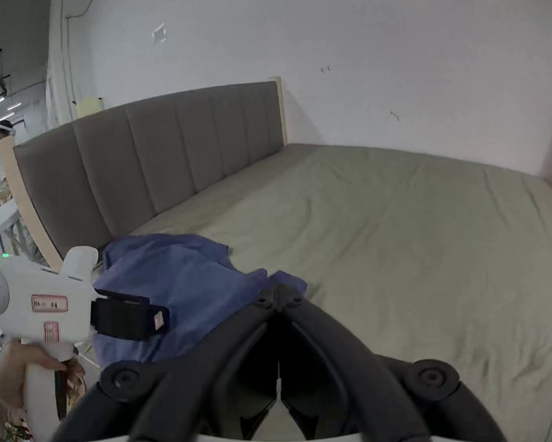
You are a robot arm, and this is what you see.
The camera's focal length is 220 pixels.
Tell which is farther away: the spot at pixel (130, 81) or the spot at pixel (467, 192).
the spot at pixel (130, 81)
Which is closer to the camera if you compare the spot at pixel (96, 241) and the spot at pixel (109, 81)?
the spot at pixel (96, 241)
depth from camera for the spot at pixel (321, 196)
around 606 mm
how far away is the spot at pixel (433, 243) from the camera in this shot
around 379 mm
